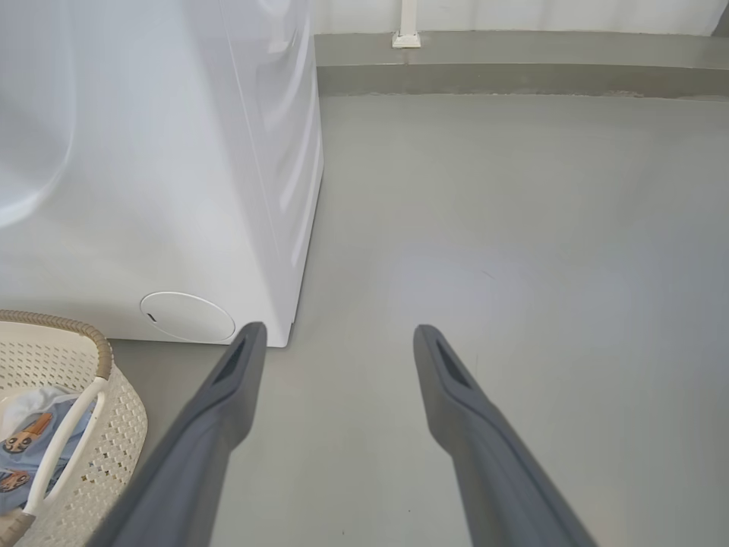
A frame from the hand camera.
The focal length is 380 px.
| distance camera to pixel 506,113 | 85.5 centimeters |
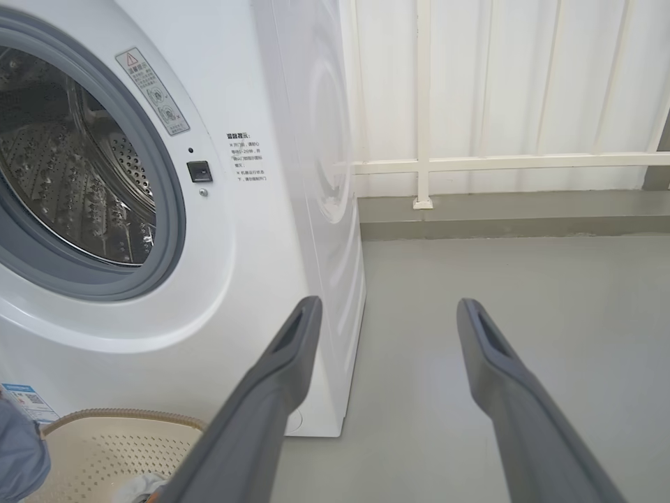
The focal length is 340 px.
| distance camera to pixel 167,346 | 48.9 centimeters |
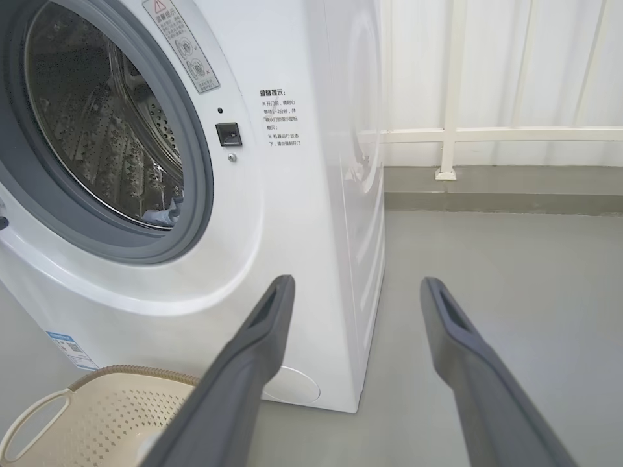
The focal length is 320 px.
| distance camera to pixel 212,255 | 40.6 centimeters |
